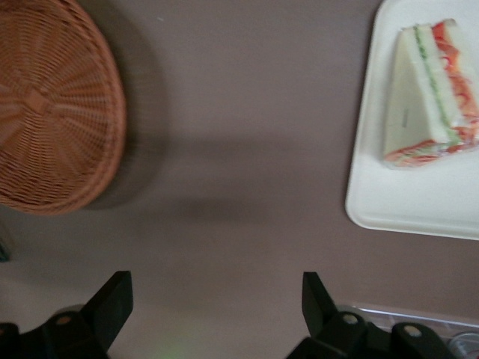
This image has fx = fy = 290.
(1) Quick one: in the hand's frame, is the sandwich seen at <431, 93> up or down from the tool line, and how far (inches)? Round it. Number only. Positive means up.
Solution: 5
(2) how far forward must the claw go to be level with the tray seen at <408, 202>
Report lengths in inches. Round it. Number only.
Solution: 7
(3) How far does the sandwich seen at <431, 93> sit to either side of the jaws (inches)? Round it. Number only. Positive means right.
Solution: 7
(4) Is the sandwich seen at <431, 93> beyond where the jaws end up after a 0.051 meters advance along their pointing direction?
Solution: yes
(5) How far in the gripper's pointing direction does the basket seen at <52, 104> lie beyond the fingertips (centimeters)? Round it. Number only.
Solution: 24
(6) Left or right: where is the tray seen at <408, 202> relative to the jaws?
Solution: right
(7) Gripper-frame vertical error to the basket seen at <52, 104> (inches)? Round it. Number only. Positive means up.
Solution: 5
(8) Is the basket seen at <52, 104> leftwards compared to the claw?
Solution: yes
